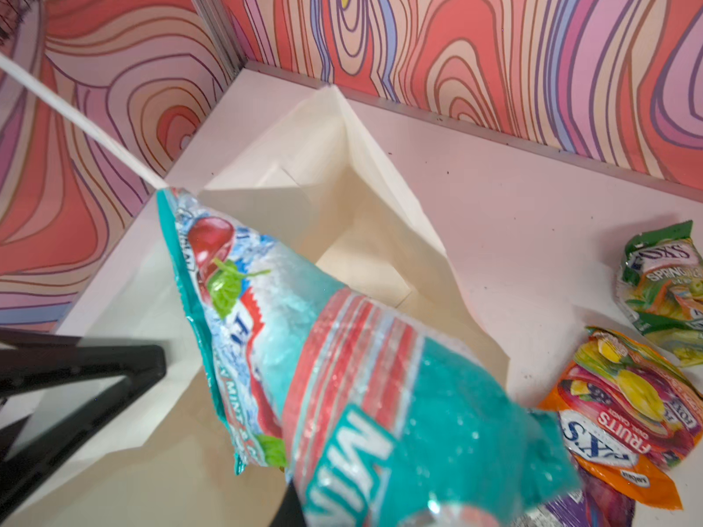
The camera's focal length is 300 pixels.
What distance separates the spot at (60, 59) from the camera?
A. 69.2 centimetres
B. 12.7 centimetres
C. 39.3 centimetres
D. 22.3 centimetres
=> C. 39.3 centimetres
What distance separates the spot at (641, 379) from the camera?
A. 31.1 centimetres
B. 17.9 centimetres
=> A. 31.1 centimetres
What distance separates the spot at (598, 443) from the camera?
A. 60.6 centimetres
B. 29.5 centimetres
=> B. 29.5 centimetres
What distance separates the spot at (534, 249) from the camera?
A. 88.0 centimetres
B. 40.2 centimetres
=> B. 40.2 centimetres
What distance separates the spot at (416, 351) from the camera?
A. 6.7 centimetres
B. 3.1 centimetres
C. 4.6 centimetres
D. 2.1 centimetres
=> A. 6.7 centimetres
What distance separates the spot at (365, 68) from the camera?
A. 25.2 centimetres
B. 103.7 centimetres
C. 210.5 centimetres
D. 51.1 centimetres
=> D. 51.1 centimetres
